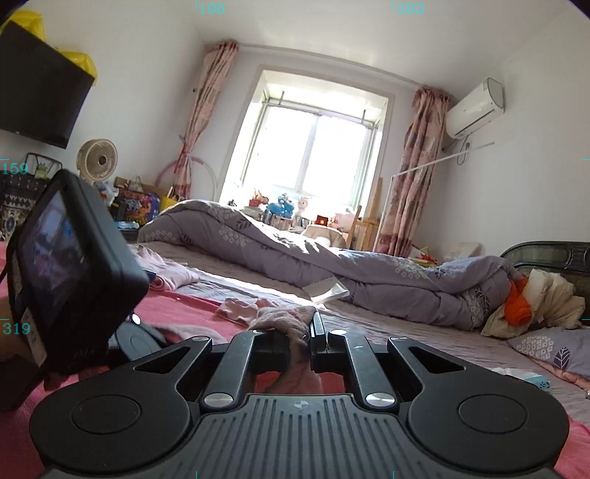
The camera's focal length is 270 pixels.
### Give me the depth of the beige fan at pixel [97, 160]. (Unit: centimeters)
The depth is 116cm.

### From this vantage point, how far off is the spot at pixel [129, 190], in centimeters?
Looks like 182cm.

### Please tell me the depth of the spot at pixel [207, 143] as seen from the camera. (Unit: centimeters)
I'd say 245cm.

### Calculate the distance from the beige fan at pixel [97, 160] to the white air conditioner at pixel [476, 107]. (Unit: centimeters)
Roughly 276cm.

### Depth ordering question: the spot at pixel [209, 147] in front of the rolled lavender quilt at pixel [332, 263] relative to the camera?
No.

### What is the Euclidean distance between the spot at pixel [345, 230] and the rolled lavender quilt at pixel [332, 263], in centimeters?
Around 154cm.

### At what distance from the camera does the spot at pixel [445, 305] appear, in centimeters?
About 96cm.

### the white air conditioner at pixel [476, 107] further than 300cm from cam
No.

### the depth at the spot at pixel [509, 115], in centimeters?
146cm or so.

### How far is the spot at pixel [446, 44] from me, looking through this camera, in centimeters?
Roughly 157cm.

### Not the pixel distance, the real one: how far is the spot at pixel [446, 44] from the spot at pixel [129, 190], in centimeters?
About 287cm.

